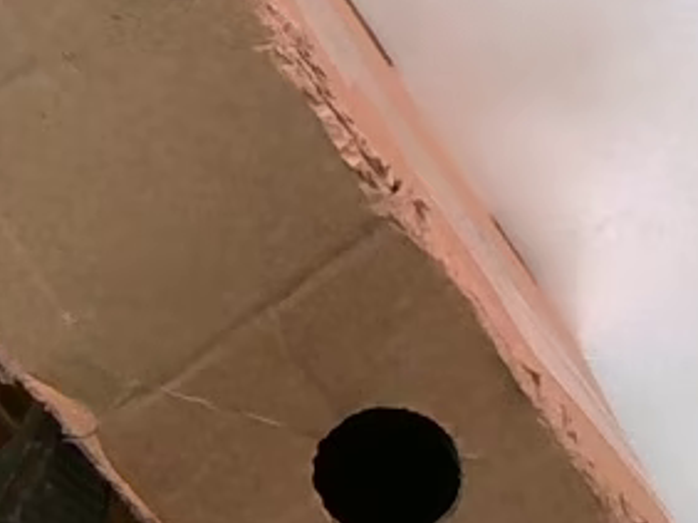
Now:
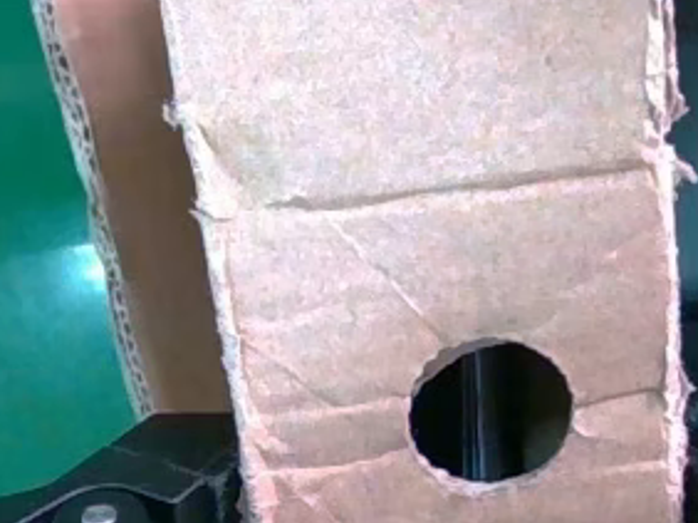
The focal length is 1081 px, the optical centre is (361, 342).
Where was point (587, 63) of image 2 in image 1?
moved
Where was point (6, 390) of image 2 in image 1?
out of view
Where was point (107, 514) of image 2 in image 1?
on the gripper
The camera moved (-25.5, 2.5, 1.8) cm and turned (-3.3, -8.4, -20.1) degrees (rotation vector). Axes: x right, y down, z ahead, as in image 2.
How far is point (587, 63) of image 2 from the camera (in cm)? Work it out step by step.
Same point in image 1: it moved, so can't triangulate
Depth by eye ≈ 11.4 cm
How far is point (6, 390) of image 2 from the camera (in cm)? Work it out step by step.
Same point in image 1: out of view, so can't triangulate
Depth by eye ≈ 138.4 cm
